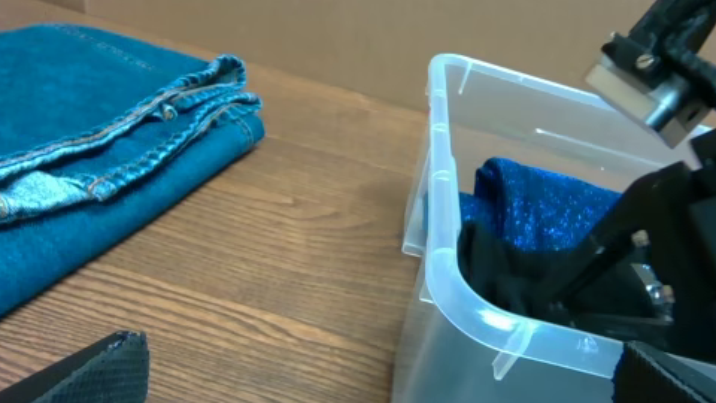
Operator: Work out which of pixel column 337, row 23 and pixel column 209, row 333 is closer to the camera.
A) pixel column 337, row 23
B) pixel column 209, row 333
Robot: B
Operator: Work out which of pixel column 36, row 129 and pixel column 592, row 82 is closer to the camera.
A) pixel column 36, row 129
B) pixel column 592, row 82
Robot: B
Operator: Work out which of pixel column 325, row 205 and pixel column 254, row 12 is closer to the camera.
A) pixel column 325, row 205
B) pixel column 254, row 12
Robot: A
